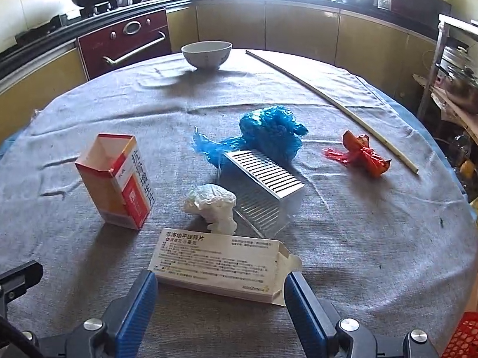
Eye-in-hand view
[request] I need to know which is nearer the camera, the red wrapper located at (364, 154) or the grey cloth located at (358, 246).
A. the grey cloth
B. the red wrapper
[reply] A.
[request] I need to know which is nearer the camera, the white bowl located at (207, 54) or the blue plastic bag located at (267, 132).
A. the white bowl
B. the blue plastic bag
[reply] B.
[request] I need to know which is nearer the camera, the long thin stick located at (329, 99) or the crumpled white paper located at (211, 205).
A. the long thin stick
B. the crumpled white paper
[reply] B.
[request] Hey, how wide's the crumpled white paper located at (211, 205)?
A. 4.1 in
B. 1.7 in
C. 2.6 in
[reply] B.
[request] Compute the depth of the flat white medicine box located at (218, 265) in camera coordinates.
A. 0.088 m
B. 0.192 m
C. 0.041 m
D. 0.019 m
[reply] B.
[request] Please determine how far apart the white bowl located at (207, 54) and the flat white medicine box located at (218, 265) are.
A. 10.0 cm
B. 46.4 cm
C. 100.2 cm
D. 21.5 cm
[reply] B.
